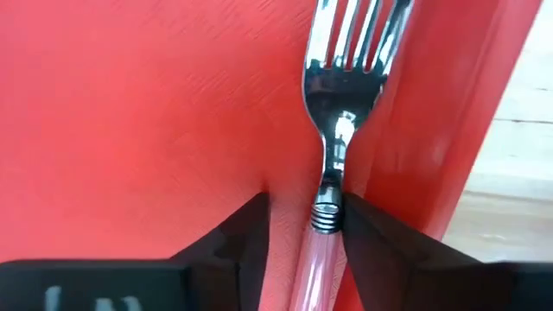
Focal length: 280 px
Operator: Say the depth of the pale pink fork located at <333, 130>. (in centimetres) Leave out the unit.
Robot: 9.3
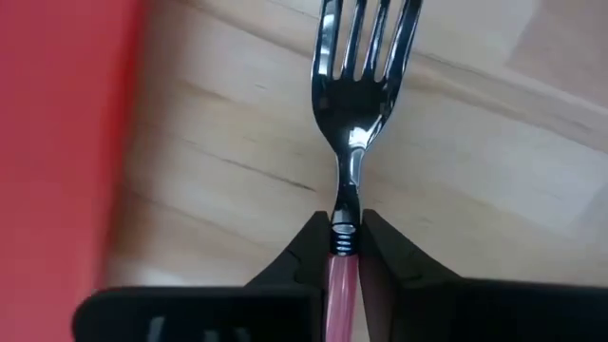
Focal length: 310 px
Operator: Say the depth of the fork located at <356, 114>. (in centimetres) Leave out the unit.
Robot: 10.0
